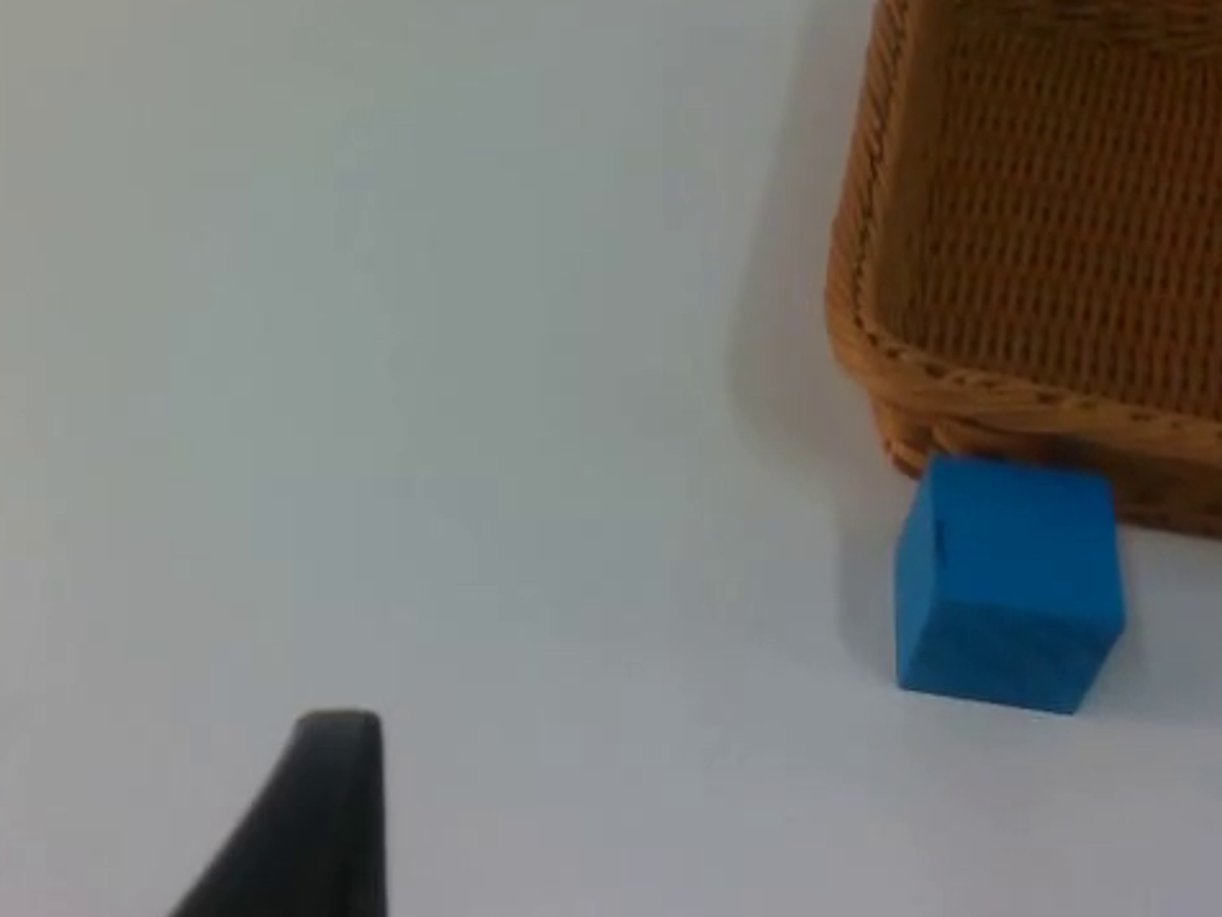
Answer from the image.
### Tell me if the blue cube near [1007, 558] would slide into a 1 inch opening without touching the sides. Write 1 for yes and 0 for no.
0

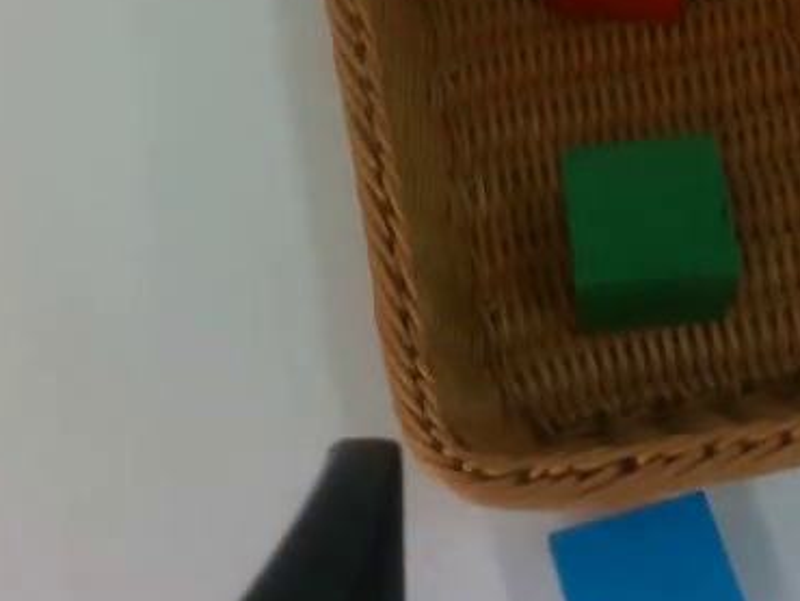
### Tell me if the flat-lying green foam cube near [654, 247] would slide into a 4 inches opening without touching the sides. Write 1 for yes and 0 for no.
1

